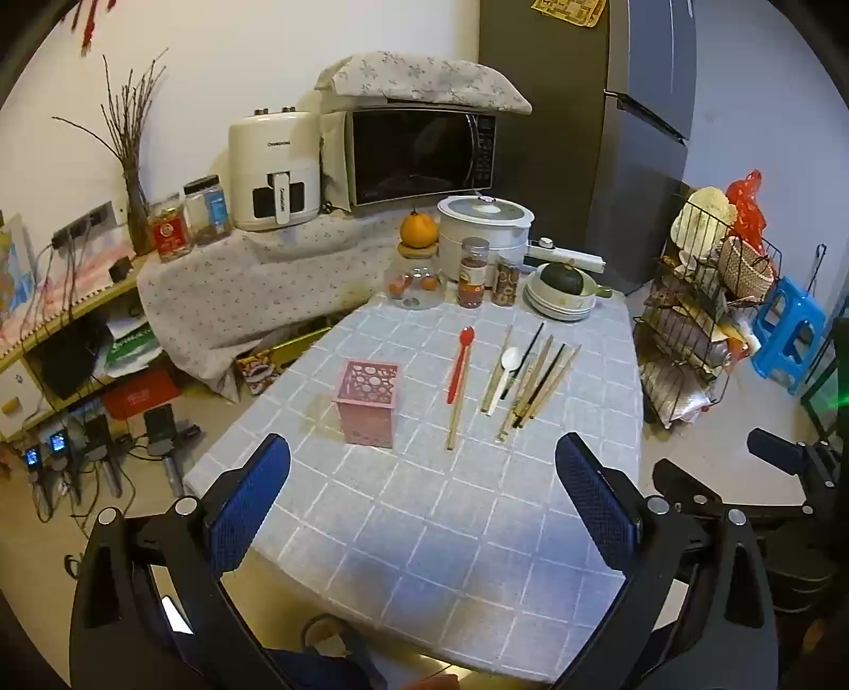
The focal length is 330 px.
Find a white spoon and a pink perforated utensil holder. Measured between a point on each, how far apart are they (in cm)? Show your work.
White spoon: at (511, 358), depth: about 58.4 cm
Pink perforated utensil holder: at (366, 394), depth: about 42.4 cm
Offset across the image: about 23.8 cm
Depth offset = 58.4 - 42.4 = 16.0 cm
Distance = sqrt(offset across the image^2 + depth offset^2) = sqrt(23.8^2 + 16.0^2) = 28.7 cm
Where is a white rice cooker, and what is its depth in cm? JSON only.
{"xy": [499, 221], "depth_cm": 66.1}
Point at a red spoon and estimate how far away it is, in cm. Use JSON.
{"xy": [467, 334], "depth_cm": 64.0}
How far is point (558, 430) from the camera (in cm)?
47.0
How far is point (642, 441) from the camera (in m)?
0.732
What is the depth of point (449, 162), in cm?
78.6
